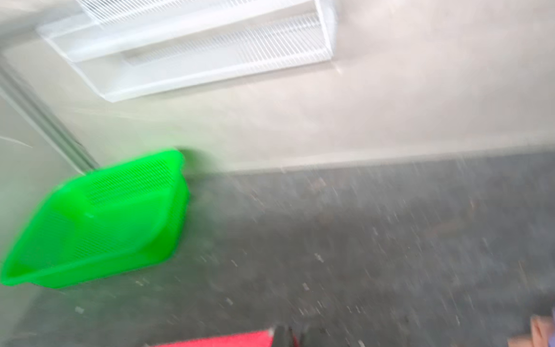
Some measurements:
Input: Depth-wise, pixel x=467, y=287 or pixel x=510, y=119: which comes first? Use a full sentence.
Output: Out of pixel x=467, y=287 and pixel x=510, y=119, closest to the camera is pixel x=467, y=287.
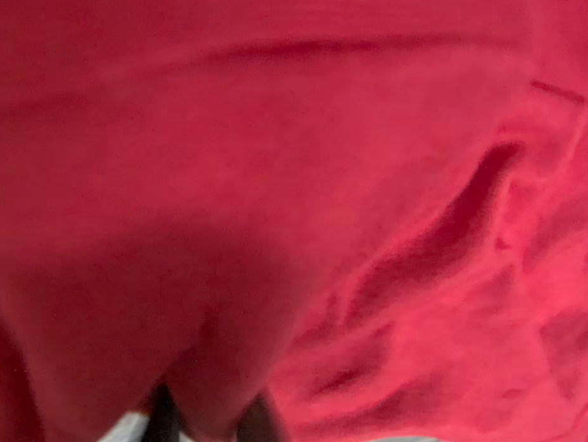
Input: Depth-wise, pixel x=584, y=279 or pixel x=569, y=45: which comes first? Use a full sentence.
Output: Out of pixel x=584, y=279 and pixel x=569, y=45, closest to the camera is pixel x=569, y=45.
